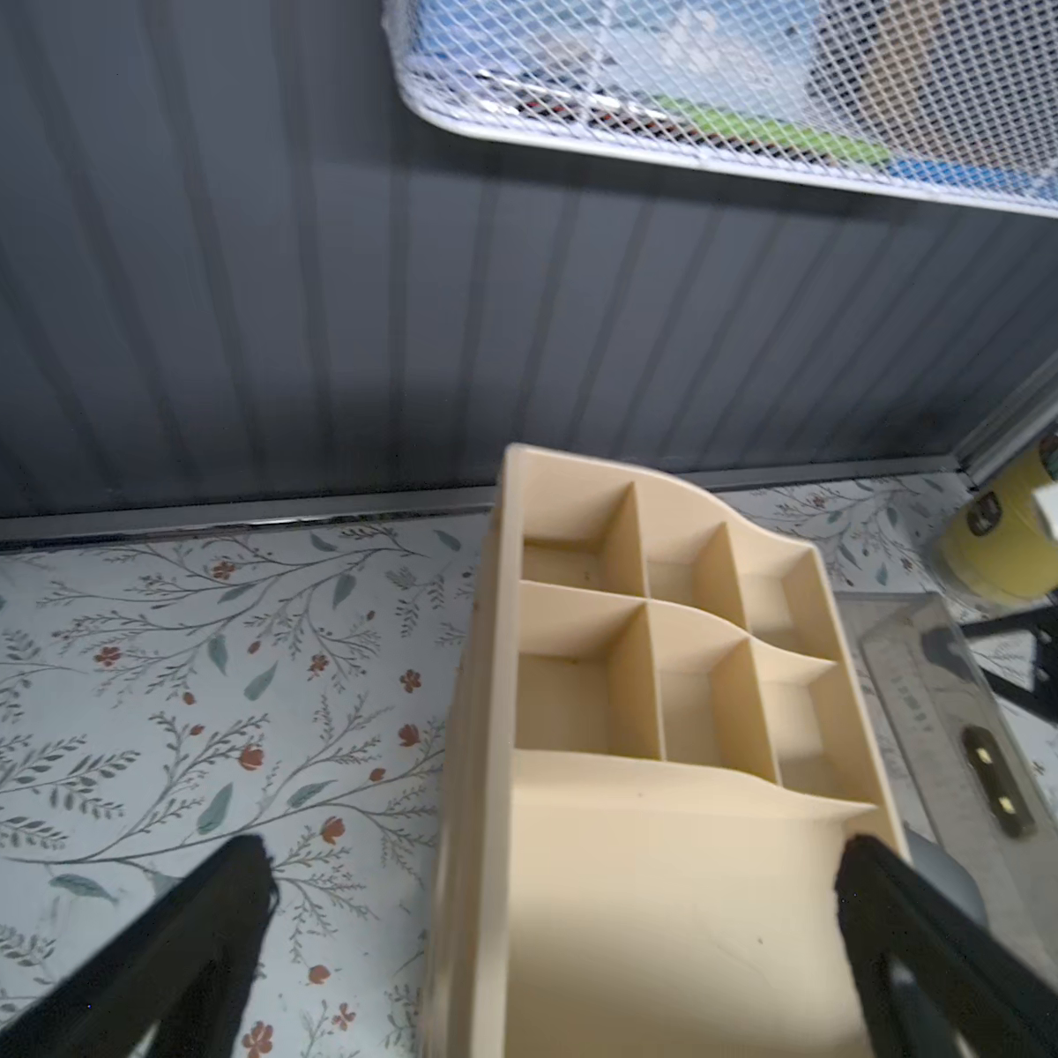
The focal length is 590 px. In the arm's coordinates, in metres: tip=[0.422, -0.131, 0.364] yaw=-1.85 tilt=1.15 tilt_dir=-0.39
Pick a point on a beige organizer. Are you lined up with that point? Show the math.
Beige organizer: pixel (666, 780)
Spot straight below the gripper: (493, 917)
Gap right in the image ≈ 0.056 m
Gap up in the image ≈ 0.038 m
Image right, in the arm's axes = (cos(yaw), sin(yaw)) = (cos(-1.85), sin(-1.85)) = (-0.276, -0.961)
Image up, in the arm's axes = (-sin(yaw), cos(yaw)) = (0.961, -0.276)
Move = gap right × image right + gap up × image up = 0.056 × (-0.276, -0.961) + 0.038 × (0.961, -0.276) = (0.021, -0.064) m
Goal = tip + move = (0.422, -0.131) + (0.021, -0.064) = (0.443, -0.195) m
Length of the move = √(0.021² + (-0.064)²) = 0.067 m
Lined up (within 0.02 m)? 0.067 ≥ 0.02, so no
